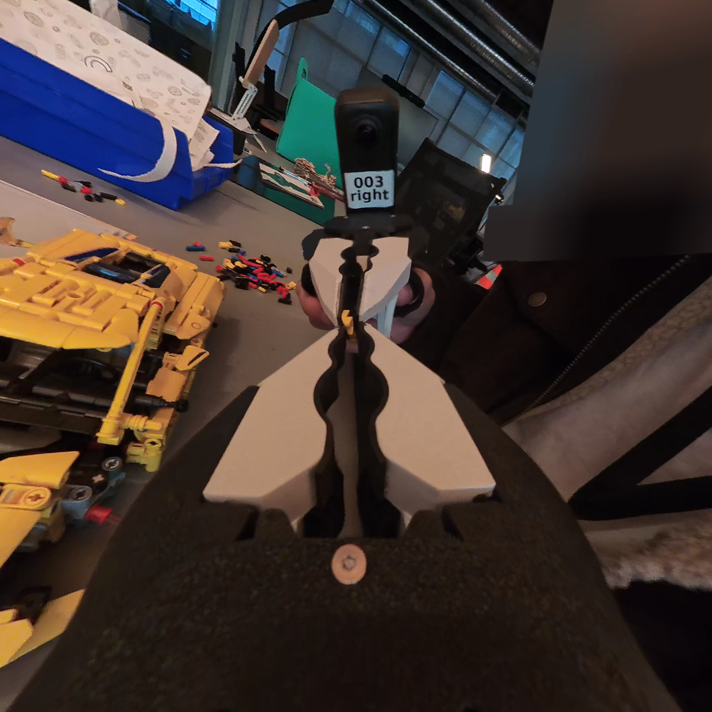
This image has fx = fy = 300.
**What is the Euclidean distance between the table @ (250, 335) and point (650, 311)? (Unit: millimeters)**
approximately 323 millimeters

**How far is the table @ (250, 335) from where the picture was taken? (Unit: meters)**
approximately 0.302 meters

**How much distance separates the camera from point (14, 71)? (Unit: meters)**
approximately 0.325 meters

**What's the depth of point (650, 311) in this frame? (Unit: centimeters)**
approximately 20.4 centimeters

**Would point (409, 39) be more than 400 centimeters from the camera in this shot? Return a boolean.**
true

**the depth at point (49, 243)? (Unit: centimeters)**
approximately 20.4 centimeters

